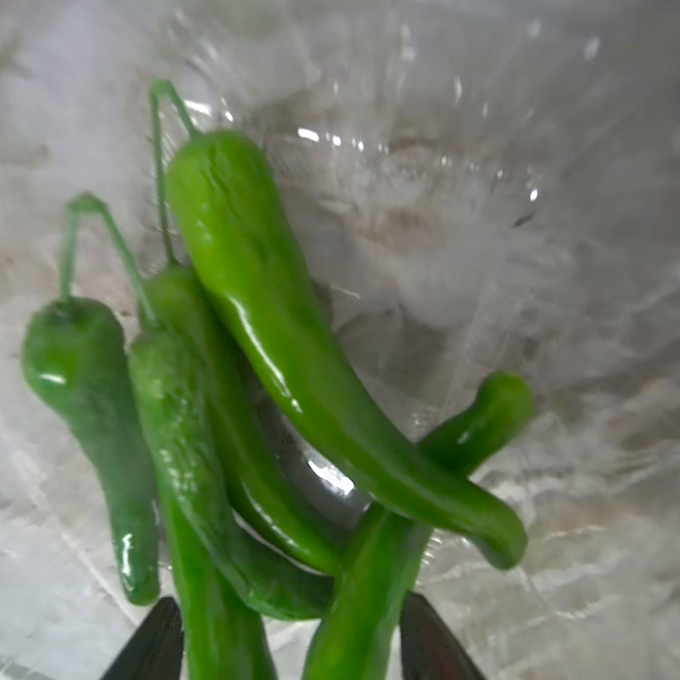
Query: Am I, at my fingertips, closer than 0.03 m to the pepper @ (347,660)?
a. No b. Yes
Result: b
